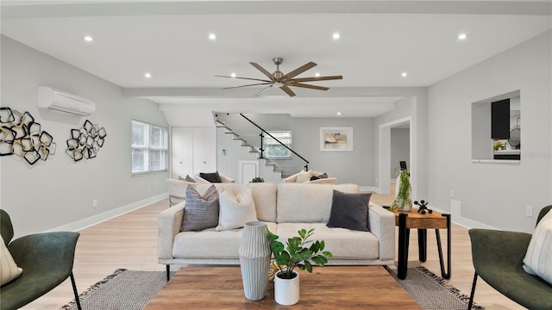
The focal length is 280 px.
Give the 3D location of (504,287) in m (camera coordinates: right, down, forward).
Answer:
(1.35, 0.78, 1.66)

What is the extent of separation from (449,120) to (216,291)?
521 centimetres

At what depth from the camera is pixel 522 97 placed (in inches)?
145

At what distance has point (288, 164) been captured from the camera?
909 cm

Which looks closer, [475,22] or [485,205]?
[475,22]

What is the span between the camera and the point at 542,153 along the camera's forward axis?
3434mm

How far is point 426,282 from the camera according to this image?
263 centimetres

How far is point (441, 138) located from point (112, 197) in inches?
257

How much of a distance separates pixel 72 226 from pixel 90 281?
7.38ft

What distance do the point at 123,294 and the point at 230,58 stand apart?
325cm

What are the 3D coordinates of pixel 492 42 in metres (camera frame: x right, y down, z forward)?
(2.79, -1.45, 3.63)

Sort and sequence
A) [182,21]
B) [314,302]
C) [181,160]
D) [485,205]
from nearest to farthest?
1. [314,302]
2. [182,21]
3. [485,205]
4. [181,160]

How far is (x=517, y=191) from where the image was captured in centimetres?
376

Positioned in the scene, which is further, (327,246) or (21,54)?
(21,54)

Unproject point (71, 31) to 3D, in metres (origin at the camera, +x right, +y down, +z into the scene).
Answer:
(-2.40, -1.45, 3.30)

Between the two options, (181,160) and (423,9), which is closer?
(423,9)

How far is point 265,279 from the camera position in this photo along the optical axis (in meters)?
1.53

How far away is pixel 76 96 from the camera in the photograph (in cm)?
439

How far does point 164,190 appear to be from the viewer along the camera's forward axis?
25.9 ft

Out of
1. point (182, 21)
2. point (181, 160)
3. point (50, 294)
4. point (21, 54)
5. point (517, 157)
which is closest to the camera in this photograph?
point (50, 294)

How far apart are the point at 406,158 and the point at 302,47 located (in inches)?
380

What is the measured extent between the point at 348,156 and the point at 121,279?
8025 millimetres

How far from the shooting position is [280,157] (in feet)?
30.0
